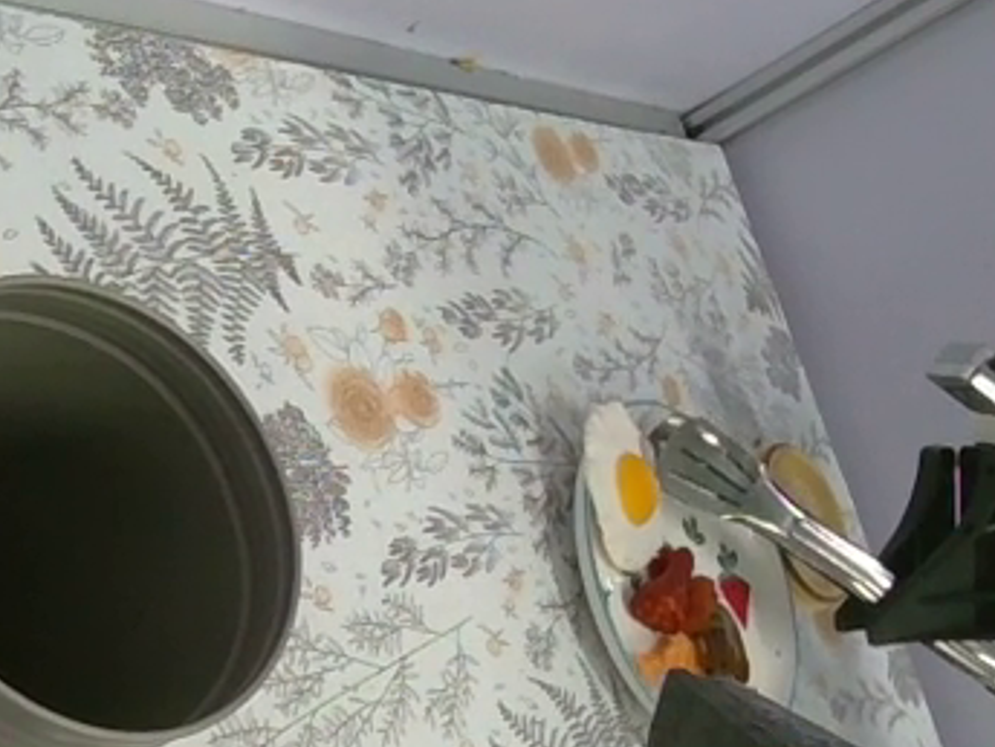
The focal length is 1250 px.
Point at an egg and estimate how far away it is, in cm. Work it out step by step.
Position in the image: (623, 484)
Edges: (601, 407), (643, 566)
Size in pixels = sqrt((643 - 601)**2 + (566 - 407)**2) = 164 px
Actual size ~ 9.0 cm
Distance from the camera = focal length * actual size / size in pixels = 1250 * 9.0 / 164 = 68.6 cm
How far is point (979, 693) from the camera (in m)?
0.896
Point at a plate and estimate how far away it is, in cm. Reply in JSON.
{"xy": [733, 551], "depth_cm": 75.4}
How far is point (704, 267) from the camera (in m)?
0.868
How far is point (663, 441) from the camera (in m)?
0.715
